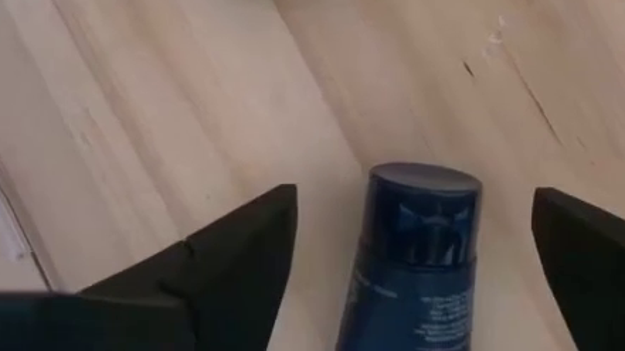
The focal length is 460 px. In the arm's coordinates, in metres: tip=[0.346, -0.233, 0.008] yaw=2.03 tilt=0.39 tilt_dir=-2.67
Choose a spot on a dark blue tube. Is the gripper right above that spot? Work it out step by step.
Dark blue tube: at (411, 271)
Where the gripper would land: (424, 202)
Offset right in the image ≈ -0.003 m
Offset up in the image ≈ -0.015 m
Image right, in the arm's axes = (cos(yaw), sin(yaw)) = (cos(2.03), sin(2.03)) = (-0.443, 0.896)
Image up, in the arm's axes = (-sin(yaw), cos(yaw)) = (-0.896, -0.443)
Move = offset right · image right + offset up · image up = -0.003 · (-0.443, 0.896) + (-0.015) · (-0.896, -0.443) = (0.015, 0.004) m
Target = tip + move = (0.346, -0.233) + (0.015, 0.004) = (0.361, -0.229) m
Length of the move = √(0.015² + 0.004²) = 0.016 m
Lined up (within 0.02 m)? 0.016 < 0.02, so yes
